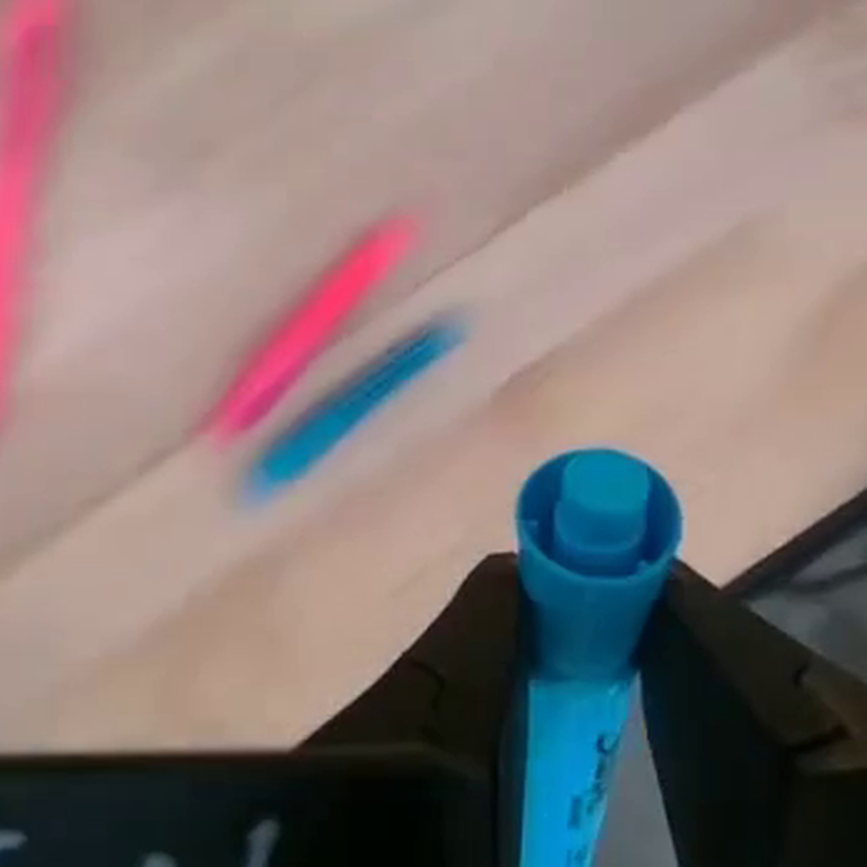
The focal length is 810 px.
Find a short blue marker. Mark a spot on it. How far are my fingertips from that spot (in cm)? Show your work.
Where the fingertips would meet: at (588, 599), depth ~ 11.0 cm
Short blue marker: at (353, 408), depth ~ 26.6 cm
Forward = object depth - fingertip depth = 26.6 - 11.0 = 15.6 cm
Right of the fingertips ~ -6.3 cm
Down from the fingertips ~ -3.5 cm
Straight-line distance = sqrt(forward**2 + right**2 + down**2) = sqrt(15.6**2 + (-6.3)**2 + (-3.5)**2) = 17.2 cm
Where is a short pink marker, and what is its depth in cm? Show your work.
Pixel: (311, 326)
Opposite edges: (218, 431), (403, 217)
Size in pixels = sqrt((403 - 218)**2 + (431 - 217)**2) = 283 px
Real size ~ 8.9 cm
Distance = focal length * real size / size in pixels = 810 * 8.9 / 283 = 25.5 cm
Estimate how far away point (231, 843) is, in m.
0.036
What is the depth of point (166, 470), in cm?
26.2
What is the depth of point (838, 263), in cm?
30.6
